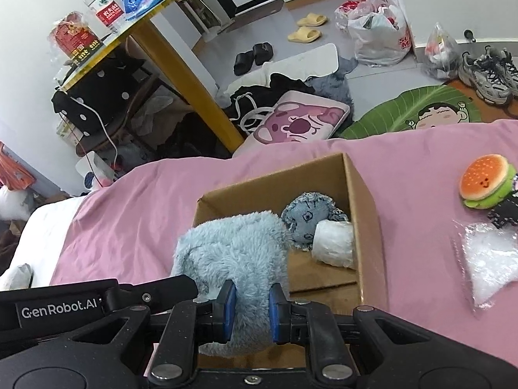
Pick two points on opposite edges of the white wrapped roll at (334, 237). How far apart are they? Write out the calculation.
Real span ≈ 3.8 cm
Edges: (333, 266), (336, 221)
Span in pixels = sqrt((336 - 333)^2 + (266 - 221)^2) = 45 px
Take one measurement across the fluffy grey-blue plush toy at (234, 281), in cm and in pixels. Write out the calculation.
Real span ≈ 7.2 cm
Edges: (224, 218), (246, 355)
Span in pixels = sqrt((246 - 224)^2 + (355 - 218)^2) = 139 px
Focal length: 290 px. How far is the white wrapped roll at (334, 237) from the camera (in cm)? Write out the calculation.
Depth = focal length * real span / span in pixels = 290 * 3.8 / 45 = 24.5 cm
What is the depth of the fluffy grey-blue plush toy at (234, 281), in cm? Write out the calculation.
Depth = focal length * real span / span in pixels = 290 * 7.2 / 139 = 15.0 cm
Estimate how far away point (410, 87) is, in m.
0.86
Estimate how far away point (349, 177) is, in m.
0.19
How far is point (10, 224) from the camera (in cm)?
159.4
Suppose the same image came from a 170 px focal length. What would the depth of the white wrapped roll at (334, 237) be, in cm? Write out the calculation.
Depth = focal length * real span / span in pixels = 170 * 3.8 / 45 = 14.4 cm
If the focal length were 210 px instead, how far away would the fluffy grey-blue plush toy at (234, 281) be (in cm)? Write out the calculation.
Depth = focal length * real span / span in pixels = 210 * 7.2 / 139 = 10.9 cm
